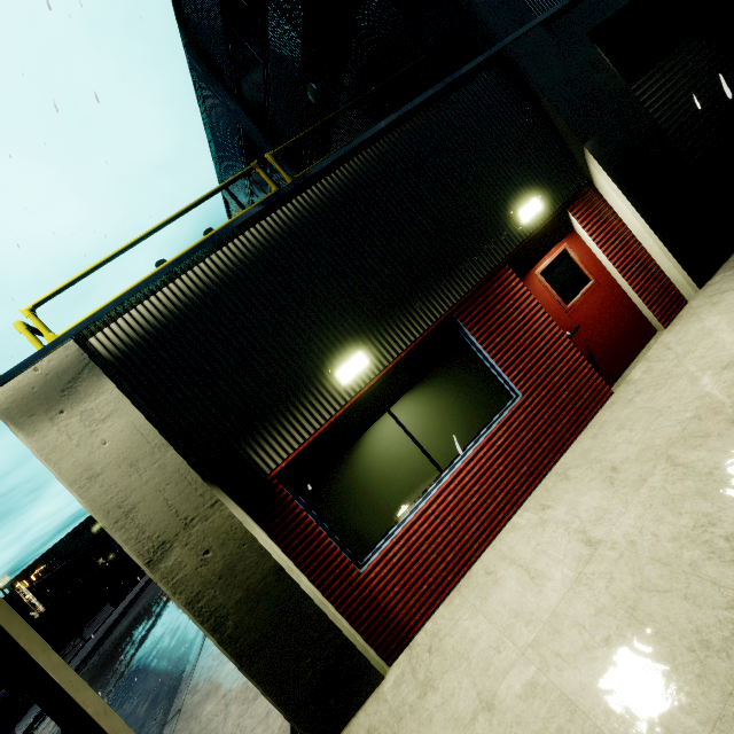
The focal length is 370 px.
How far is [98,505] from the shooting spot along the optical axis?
3.60 meters

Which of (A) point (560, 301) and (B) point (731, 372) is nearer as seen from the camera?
(B) point (731, 372)

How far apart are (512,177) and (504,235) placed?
985 mm

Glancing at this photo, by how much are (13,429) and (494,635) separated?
500 centimetres

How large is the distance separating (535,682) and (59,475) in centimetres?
458

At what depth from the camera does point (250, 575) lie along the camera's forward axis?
3.82 meters

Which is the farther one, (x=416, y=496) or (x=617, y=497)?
(x=416, y=496)

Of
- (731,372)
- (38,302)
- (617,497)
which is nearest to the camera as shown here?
(617,497)

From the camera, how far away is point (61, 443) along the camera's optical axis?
360 cm

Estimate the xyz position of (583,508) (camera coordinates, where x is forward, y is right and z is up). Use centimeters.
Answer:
(394, 232, -152)

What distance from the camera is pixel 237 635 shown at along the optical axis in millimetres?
3721

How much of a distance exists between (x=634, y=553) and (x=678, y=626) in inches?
26.6

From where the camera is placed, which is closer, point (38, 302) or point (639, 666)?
point (639, 666)

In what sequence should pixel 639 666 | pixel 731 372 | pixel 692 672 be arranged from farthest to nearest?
pixel 731 372, pixel 639 666, pixel 692 672

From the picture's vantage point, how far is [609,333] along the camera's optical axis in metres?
5.72

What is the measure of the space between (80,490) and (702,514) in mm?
5573

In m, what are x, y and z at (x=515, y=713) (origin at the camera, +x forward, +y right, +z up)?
(2.79, 1.13, -2.64)

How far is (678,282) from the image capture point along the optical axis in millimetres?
5953

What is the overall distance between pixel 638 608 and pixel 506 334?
10.8 feet

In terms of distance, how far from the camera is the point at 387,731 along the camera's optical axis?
3449 millimetres

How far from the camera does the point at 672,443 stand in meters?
3.80

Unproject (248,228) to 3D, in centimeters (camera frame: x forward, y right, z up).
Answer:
(449, -145, 169)

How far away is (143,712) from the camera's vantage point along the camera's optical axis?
873cm
